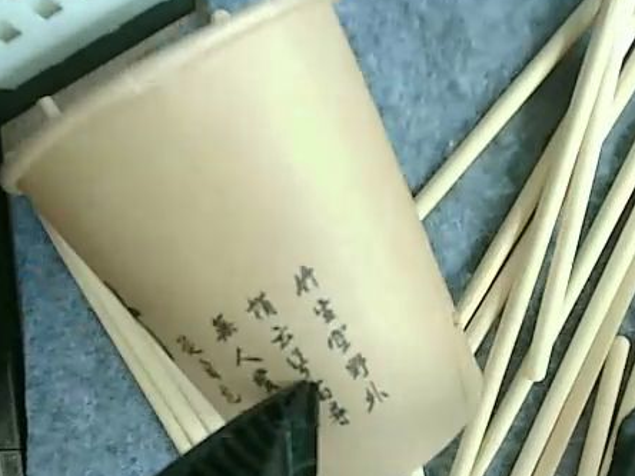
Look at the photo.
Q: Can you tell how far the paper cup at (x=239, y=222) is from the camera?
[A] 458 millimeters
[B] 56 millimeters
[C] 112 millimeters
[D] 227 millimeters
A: [C]
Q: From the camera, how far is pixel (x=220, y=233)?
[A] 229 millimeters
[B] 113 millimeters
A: [B]
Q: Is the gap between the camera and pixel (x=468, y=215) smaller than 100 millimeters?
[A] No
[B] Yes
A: [A]
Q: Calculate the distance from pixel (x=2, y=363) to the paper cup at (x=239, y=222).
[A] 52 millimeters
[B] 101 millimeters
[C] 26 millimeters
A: [B]
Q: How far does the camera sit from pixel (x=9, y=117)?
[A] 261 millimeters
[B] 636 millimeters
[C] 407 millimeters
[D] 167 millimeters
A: [D]
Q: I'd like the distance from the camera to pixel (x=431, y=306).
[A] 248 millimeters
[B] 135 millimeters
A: [B]
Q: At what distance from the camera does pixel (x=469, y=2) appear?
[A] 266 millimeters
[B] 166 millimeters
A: [B]
